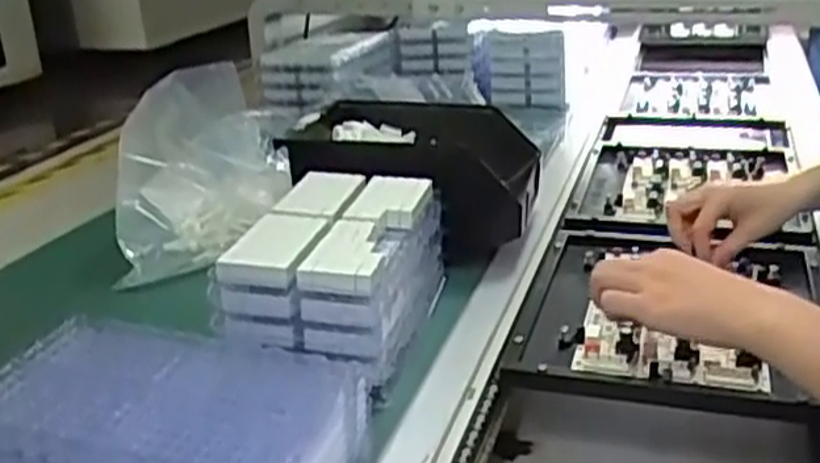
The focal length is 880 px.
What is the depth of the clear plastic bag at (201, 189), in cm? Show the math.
Endpoints: (201, 65), (201, 269)
True size ≈ 19.3 cm
Size in pixels = 269 - 65 = 204 px
Distance from the camera = focal length × true size / size in pixels = 880 × 19.3 / 204 = 83.3 cm
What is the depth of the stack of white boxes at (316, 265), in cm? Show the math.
Endpoints: (216, 277), (442, 277)
True size ≈ 18.1 cm
Size in pixels = 442 - 216 = 226 px
Distance from the camera = focal length × true size / size in pixels = 880 × 18.1 / 226 = 70.5 cm
